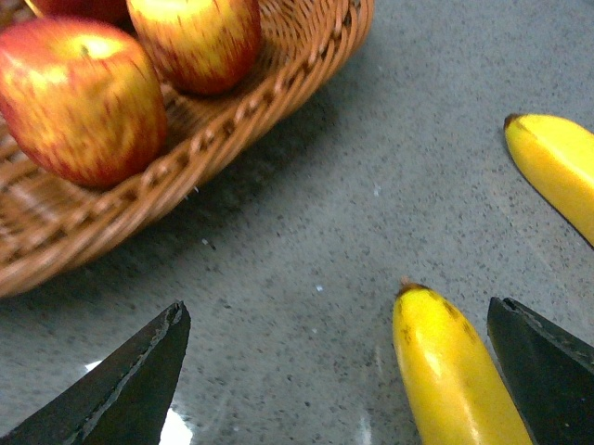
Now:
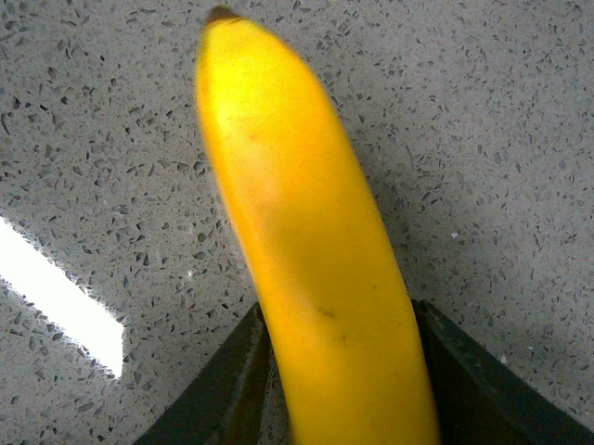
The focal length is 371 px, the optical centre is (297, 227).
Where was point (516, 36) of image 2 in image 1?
out of view
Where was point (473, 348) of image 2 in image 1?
on the gripper
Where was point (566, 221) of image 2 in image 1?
out of view
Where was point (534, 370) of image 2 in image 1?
out of view
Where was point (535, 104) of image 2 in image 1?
out of view
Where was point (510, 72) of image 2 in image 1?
out of view
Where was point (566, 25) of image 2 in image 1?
out of view
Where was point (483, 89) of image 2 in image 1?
out of view
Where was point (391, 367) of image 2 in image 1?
out of view
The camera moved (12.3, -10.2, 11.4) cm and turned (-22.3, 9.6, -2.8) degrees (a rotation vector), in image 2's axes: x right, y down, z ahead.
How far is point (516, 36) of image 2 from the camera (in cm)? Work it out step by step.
Match in image 1: out of view, so can't triangulate
Estimated depth ≈ 14.7 cm
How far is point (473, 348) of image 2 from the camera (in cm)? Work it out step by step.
Match in image 1: it moves with the camera, so can't triangulate
Estimated depth ≈ 7.5 cm
